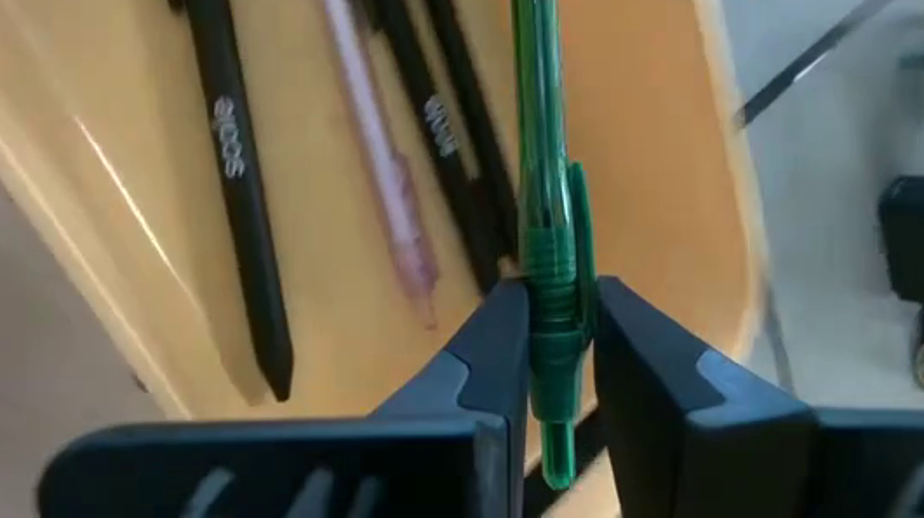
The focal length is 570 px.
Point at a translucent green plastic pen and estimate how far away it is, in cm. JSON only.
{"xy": [543, 223], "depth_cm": 10.1}
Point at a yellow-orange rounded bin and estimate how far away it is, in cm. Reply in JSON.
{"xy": [101, 205], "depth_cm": 13.4}
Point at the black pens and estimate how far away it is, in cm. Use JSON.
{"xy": [230, 153], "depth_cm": 14.9}
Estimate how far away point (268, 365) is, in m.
0.158
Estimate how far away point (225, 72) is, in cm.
14.6
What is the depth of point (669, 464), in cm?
6.5
